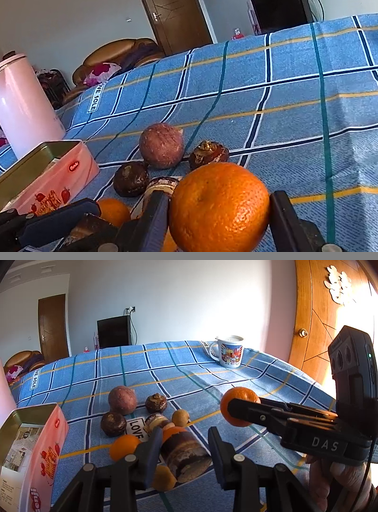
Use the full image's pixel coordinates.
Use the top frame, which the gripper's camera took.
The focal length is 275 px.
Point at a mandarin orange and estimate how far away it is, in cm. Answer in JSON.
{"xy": [220, 212], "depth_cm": 10.1}
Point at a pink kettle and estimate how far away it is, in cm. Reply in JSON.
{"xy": [20, 107], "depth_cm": 45.5}
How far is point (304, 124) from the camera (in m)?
0.274
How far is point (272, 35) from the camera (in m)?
0.441
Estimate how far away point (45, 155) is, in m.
0.397
